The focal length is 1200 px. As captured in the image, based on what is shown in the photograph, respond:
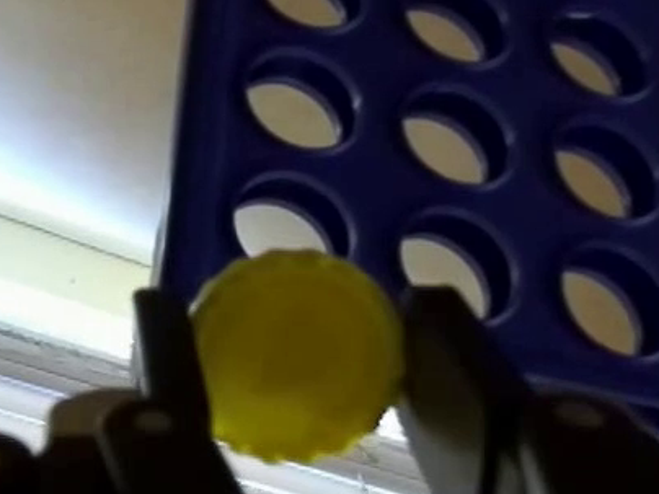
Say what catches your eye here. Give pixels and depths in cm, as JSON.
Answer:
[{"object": "yellow disc", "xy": [297, 370], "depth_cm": 16.0}]

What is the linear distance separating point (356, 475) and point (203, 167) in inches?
23.61

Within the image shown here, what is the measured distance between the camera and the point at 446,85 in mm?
267

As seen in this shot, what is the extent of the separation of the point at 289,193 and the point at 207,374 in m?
0.092

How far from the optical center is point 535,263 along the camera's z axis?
254mm

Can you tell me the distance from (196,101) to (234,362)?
94mm

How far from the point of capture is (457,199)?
253 millimetres

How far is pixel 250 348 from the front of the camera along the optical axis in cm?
15.9

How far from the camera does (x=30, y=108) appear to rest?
61.2 centimetres

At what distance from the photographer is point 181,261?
0.734 feet

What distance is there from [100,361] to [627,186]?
498mm

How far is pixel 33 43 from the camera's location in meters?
0.560

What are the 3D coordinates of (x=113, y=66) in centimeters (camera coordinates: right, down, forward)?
(-10.5, -8.9, 57.5)

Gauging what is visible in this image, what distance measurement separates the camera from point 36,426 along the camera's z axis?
2.274ft

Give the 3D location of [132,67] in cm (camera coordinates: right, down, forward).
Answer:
(-9.5, -8.7, 57.4)
